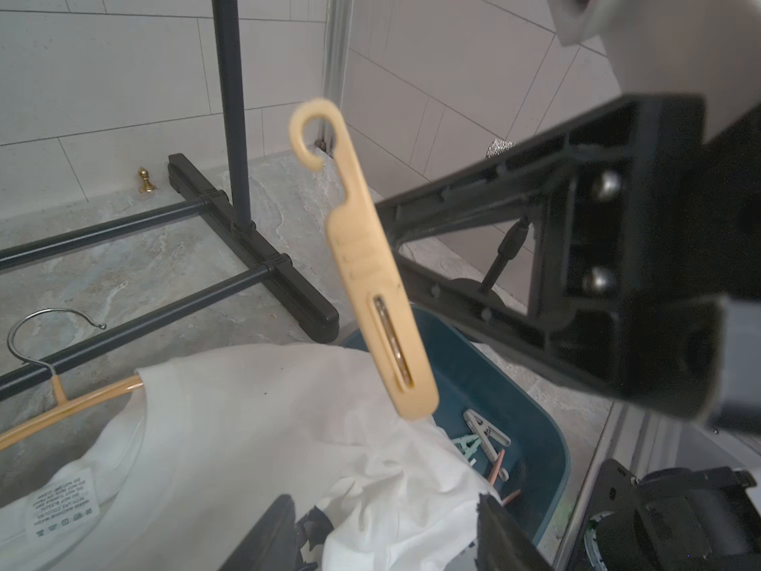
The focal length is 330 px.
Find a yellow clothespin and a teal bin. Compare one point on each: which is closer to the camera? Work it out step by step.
Yellow clothespin: at (373, 260), depth ≈ 8.3 cm
Teal bin: at (538, 414), depth ≈ 35.8 cm
Comparison: 8.3 < 35.8
Answer: yellow clothespin
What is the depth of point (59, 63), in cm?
39.1
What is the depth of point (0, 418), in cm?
29.3
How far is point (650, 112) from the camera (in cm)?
7.9
